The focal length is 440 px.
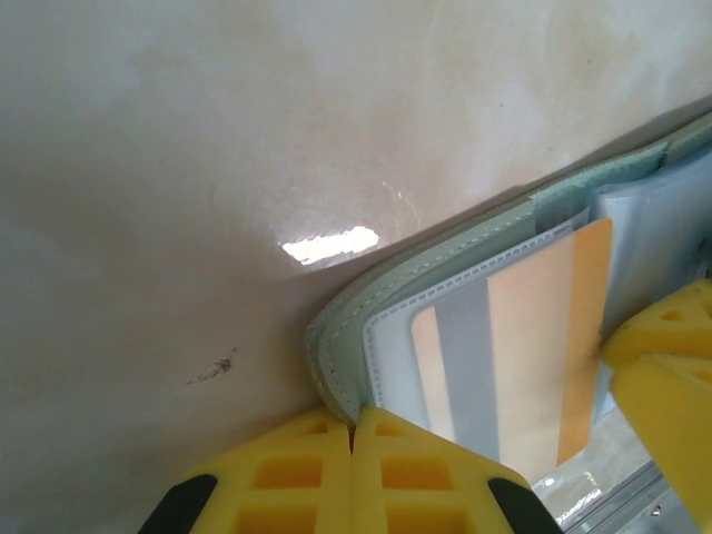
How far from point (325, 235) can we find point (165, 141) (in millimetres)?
28

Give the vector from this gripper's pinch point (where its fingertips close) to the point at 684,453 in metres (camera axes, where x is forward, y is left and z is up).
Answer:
(0.007, -0.077, -0.008)

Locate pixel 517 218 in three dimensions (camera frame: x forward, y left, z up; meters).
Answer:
(0.092, -0.036, 0.011)

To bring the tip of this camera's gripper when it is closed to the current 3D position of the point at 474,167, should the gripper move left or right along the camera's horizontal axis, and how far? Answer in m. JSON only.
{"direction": "right", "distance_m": 0.023}

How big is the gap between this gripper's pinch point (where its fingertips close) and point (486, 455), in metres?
0.051

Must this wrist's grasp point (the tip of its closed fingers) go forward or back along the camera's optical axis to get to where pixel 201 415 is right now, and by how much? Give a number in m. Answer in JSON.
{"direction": "back", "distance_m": 0.018}

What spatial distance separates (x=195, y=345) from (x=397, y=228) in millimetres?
40

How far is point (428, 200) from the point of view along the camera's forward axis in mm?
81

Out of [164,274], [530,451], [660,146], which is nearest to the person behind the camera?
[164,274]

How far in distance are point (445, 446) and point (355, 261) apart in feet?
0.114

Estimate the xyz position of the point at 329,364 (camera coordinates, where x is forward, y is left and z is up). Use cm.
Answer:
(7.9, 0.3, -1.7)

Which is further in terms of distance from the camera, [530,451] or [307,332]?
[530,451]

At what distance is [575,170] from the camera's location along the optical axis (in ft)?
0.325

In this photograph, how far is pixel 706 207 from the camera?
12.5cm

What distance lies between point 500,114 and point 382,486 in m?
0.067

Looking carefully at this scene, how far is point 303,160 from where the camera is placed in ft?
0.214

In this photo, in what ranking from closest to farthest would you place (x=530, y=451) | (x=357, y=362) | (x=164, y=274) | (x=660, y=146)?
(x=164, y=274) → (x=357, y=362) → (x=660, y=146) → (x=530, y=451)

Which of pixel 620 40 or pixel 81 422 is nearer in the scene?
pixel 81 422

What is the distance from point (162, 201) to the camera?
5.8 cm

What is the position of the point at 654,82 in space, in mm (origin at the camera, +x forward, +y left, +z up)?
(101, -72, 44)

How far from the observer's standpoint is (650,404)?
106mm

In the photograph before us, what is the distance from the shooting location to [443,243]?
0.084 meters

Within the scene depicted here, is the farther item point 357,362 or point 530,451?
point 530,451

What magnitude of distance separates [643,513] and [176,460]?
37.1cm

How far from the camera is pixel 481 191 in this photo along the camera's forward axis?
0.287 ft

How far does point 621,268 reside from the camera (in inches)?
4.57
